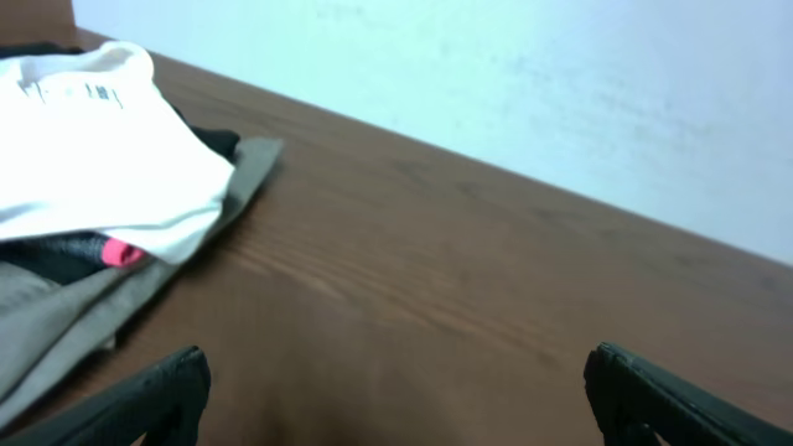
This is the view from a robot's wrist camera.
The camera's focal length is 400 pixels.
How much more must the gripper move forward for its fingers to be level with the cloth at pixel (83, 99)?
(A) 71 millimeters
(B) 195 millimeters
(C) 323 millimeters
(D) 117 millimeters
B
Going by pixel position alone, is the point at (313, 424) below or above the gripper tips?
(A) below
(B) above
A
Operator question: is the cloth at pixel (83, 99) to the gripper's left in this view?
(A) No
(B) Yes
B
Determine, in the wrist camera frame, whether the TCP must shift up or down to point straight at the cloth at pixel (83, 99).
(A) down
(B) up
B
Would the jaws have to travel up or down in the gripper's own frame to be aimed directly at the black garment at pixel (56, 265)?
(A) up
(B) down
B
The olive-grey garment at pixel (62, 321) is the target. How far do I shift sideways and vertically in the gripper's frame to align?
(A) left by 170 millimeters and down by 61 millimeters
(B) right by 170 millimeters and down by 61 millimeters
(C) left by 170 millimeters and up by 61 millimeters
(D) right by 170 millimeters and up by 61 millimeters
A
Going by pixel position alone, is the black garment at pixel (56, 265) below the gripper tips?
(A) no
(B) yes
A
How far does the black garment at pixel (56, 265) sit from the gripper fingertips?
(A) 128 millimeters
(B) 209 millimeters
B
